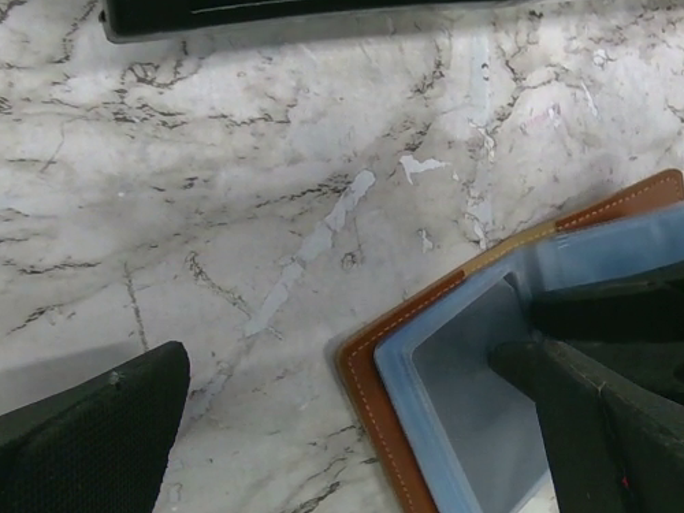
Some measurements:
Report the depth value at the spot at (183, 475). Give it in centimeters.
About 17.3 cm.

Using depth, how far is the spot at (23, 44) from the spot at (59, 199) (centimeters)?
About 3.6 cm.

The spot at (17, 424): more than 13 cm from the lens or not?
No.

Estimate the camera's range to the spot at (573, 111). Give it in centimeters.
About 22.9 cm.

